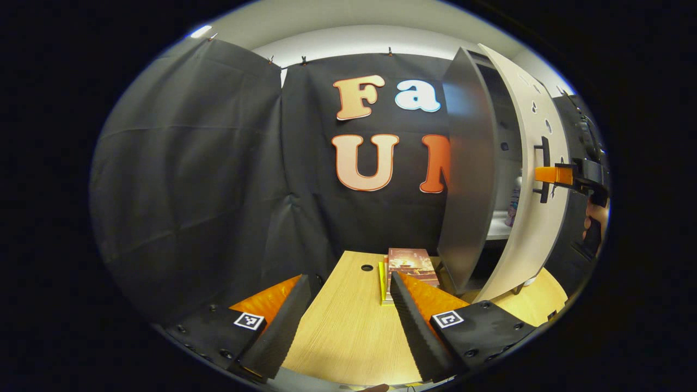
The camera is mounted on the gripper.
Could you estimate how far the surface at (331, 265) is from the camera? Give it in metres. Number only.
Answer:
1.061
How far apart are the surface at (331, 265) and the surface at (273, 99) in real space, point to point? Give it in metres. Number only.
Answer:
1.210
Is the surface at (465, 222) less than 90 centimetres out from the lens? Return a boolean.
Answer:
True
